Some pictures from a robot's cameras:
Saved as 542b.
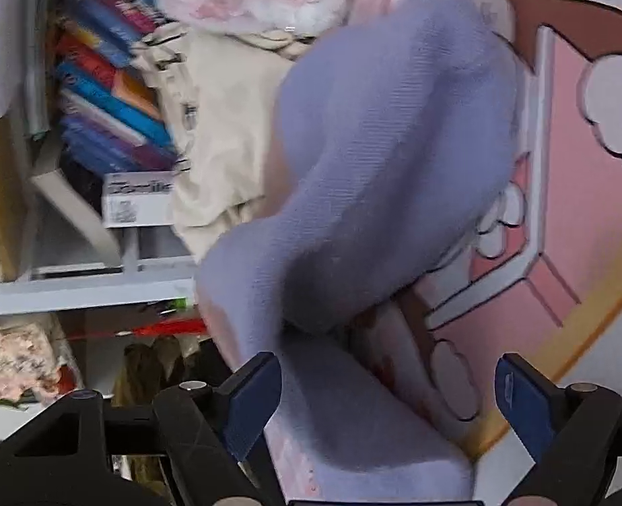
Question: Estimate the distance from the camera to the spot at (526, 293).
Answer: Maybe 7.4 inches.

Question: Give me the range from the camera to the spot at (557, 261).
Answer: I'd estimate 6.7 inches.

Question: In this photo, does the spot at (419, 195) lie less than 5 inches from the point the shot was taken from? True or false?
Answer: False.

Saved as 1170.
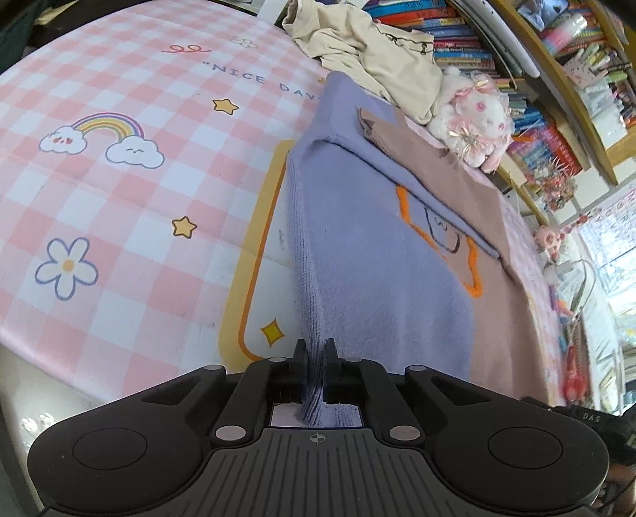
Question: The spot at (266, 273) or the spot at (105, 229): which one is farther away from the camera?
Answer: The spot at (266, 273) is the more distant one.

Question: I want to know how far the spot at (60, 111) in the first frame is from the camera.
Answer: Estimated at 19.3 inches.

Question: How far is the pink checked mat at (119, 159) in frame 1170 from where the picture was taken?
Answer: The depth is 6.3 inches.

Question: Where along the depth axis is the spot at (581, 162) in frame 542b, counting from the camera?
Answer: The camera is 6.1 inches from the spot at (581, 162) in frame 542b.

